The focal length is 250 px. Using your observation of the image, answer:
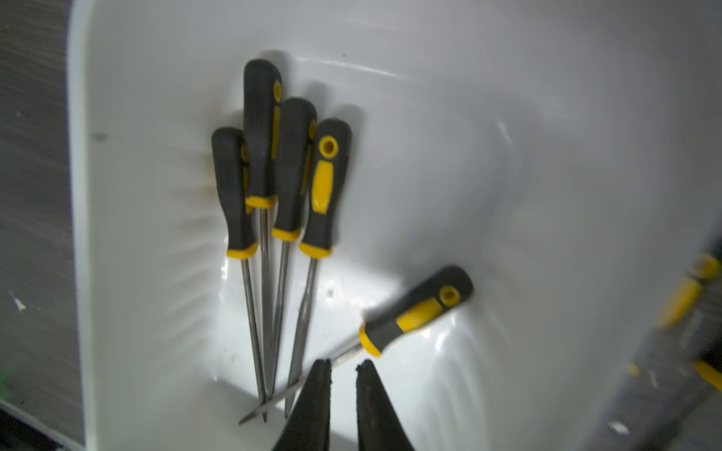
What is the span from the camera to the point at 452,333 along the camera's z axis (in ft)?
0.43

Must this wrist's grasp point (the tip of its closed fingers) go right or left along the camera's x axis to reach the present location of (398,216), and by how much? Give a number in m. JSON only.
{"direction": "right", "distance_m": 0.024}

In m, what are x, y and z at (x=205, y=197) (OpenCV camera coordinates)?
(-0.076, -0.015, 0.136)

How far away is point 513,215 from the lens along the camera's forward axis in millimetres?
114

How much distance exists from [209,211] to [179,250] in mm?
24

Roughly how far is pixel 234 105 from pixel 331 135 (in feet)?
0.18

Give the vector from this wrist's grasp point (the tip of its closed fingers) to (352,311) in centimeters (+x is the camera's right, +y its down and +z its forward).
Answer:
(0.2, -0.7, 4.7)

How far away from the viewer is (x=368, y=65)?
11.0 cm

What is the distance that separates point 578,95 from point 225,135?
14.7 cm

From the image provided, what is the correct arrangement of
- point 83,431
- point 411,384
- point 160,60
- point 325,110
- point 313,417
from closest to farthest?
point 313,417, point 160,60, point 325,110, point 411,384, point 83,431

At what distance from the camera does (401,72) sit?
0.355 feet

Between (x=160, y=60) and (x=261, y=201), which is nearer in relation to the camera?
(x=160, y=60)

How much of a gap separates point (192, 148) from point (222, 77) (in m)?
0.03

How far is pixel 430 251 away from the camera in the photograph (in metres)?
0.12

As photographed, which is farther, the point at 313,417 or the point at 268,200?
the point at 268,200

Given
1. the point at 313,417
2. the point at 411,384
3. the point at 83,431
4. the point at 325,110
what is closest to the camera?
the point at 313,417

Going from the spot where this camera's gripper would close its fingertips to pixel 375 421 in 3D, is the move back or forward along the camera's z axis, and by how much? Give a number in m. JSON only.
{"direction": "back", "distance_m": 0.032}

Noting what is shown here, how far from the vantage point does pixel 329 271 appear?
0.457 feet

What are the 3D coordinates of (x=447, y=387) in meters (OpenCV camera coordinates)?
(0.056, 0.084, 0.141)

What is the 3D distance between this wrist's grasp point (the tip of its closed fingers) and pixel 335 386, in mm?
74

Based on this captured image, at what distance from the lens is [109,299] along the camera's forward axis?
10.3cm

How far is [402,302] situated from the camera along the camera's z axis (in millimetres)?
129

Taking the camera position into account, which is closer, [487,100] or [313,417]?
[313,417]

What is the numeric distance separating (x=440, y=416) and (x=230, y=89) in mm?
200

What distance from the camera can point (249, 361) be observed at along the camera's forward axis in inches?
6.51

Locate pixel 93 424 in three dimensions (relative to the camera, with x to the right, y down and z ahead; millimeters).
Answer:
(-111, 80, 110)
